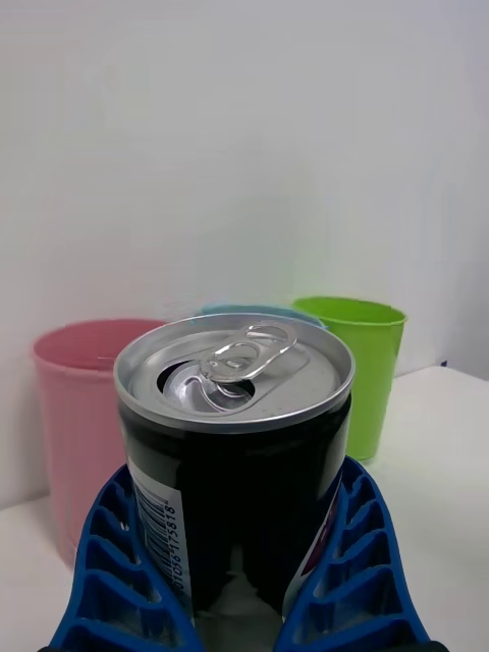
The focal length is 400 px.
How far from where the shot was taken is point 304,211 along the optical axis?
612 mm

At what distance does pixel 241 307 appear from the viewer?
0.566 m

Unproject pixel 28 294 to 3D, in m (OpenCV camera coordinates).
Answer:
(-0.227, -0.035, 0.421)

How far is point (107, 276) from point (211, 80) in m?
0.261

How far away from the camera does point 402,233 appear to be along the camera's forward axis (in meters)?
0.778

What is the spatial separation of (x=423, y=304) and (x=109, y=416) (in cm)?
78.8

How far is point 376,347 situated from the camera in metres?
0.528

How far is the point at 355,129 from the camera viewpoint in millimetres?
624

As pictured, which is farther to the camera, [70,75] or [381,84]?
[381,84]

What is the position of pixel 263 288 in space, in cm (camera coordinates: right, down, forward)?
(3.1, -6.0, 60.9)

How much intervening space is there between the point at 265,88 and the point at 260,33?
5.9cm

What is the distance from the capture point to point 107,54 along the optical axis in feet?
1.309

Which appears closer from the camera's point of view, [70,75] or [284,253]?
[70,75]

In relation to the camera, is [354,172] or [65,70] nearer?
[65,70]

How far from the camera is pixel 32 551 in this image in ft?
1.367

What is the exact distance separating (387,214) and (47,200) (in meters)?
0.574

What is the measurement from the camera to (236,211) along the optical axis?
1.776 ft

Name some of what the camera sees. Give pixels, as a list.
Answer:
- can (234, 448)
